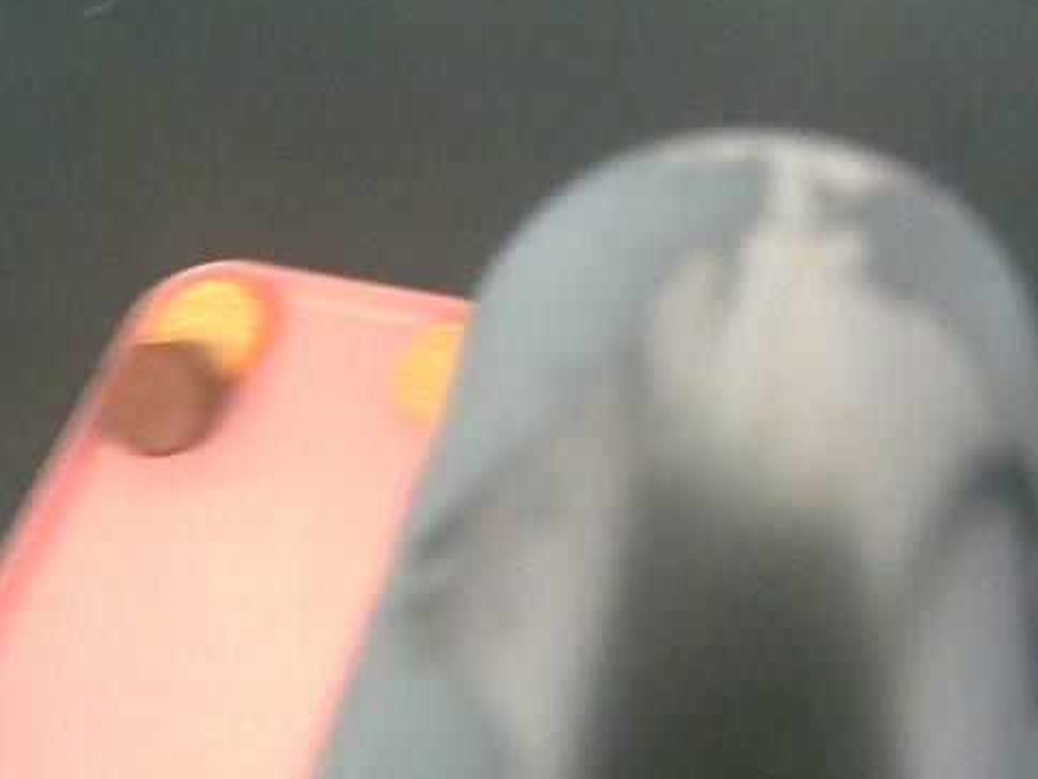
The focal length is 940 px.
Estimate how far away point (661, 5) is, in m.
0.494
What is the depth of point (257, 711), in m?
0.318
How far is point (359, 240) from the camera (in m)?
0.419
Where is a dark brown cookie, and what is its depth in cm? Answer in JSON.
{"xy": [162, 398], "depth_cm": 35.3}
